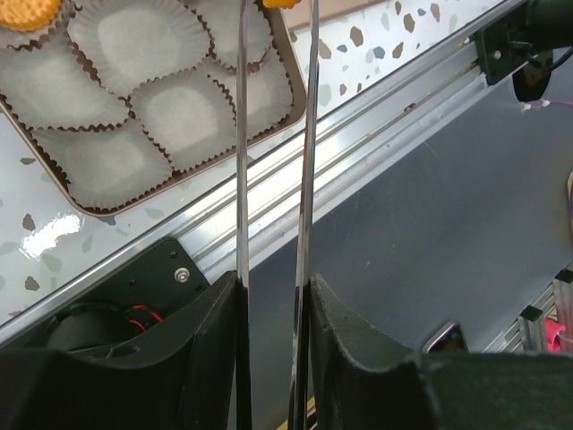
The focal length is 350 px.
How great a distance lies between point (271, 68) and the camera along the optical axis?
0.931 feet

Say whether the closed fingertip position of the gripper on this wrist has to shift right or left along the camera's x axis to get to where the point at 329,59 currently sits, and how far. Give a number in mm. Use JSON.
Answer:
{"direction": "right", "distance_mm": 43}

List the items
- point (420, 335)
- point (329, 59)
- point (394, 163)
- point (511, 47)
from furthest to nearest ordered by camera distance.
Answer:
point (420, 335) → point (511, 47) → point (394, 163) → point (329, 59)

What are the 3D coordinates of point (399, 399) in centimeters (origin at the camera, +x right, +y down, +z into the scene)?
(1.0, 1.6, 3.1)

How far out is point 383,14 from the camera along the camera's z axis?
350 mm

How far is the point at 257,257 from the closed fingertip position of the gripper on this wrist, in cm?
20.2

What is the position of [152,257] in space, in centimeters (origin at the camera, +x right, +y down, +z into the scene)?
(-12.0, 3.4, 29.8)

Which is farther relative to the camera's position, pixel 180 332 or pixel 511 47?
pixel 511 47

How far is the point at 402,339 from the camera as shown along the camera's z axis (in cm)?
49.4

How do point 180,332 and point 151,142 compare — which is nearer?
point 180,332

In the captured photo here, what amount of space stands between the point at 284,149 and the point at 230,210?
78mm

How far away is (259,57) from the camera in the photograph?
0.908 feet

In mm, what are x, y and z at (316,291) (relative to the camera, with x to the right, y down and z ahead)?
(8, 24, 112)

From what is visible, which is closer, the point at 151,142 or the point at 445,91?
the point at 151,142

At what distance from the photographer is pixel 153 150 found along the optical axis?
0.278m

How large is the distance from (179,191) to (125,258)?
7.2 cm

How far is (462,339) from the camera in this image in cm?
54.6

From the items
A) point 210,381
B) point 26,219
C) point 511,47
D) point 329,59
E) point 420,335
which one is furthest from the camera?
point 420,335

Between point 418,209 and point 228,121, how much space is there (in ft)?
0.882

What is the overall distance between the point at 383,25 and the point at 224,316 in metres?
0.359

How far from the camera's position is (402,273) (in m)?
0.455

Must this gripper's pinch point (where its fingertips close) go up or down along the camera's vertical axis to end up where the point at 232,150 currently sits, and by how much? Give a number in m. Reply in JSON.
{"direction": "up", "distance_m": 0.079}

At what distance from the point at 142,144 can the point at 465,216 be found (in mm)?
422

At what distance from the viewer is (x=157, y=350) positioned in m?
0.068

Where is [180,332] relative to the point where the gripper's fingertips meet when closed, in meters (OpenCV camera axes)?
(-0.018, 0.002, -0.067)

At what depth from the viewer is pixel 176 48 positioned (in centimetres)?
26.9

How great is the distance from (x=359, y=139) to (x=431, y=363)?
35.8 centimetres
